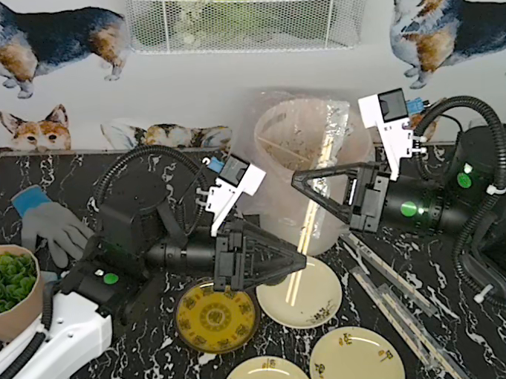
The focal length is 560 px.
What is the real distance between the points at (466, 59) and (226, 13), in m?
0.551
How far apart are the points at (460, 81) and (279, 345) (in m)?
0.669
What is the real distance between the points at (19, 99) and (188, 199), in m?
0.414
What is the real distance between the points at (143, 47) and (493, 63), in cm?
71.2
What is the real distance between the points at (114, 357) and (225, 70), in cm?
60.0
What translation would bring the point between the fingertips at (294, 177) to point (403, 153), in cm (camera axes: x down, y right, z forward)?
-2.4, 10.9, -3.7
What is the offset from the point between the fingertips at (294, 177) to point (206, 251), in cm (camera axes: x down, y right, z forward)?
8.1, -9.7, -0.4
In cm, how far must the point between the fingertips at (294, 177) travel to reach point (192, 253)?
14.1
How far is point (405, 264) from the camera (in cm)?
105.3
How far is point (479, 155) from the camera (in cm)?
49.3
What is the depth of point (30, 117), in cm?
122.0
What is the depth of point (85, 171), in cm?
121.1
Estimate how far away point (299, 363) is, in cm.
91.7
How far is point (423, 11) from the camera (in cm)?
104.7
